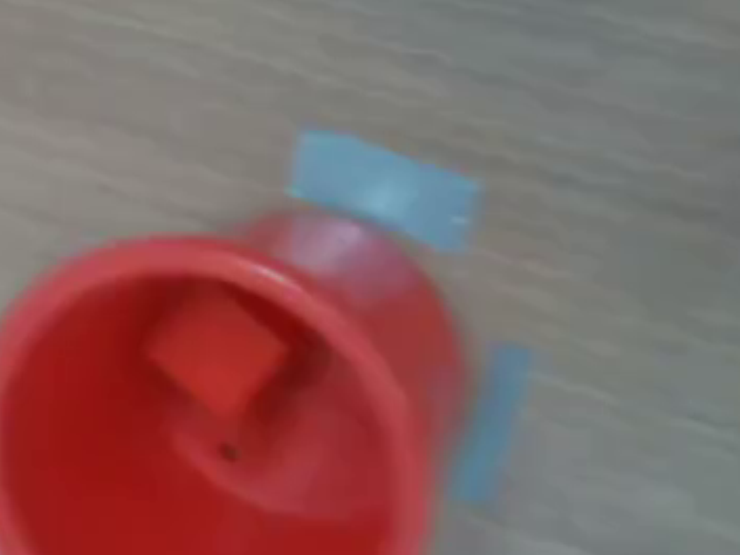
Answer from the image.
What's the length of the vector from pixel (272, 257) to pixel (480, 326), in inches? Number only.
3.2
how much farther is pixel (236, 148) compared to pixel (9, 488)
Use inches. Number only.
1.7
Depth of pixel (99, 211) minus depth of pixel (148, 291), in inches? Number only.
1.8
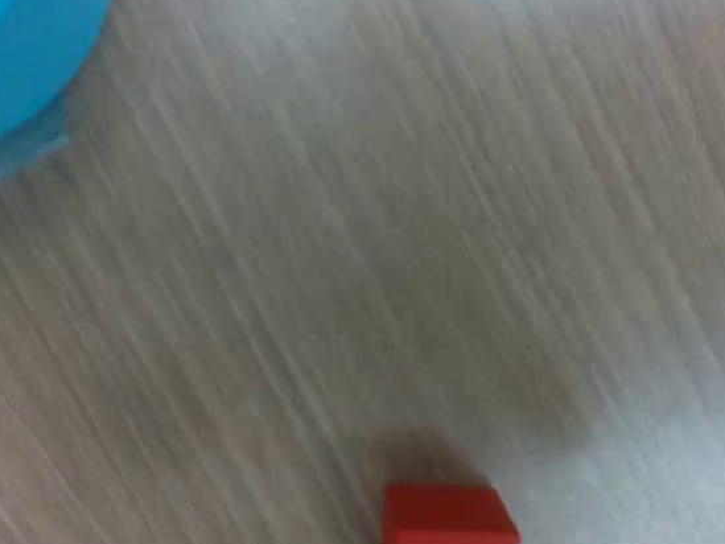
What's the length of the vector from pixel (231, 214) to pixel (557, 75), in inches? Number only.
3.0
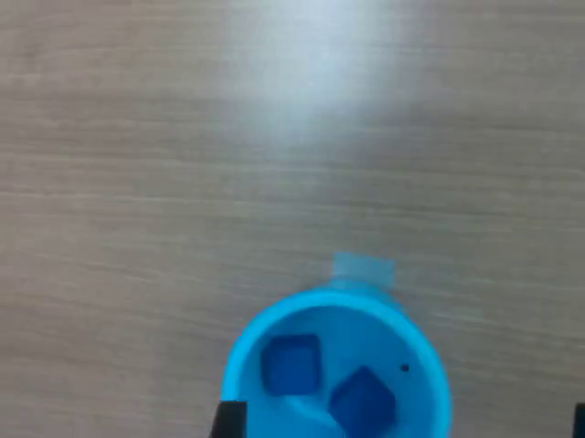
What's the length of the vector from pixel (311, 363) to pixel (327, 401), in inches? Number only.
1.4
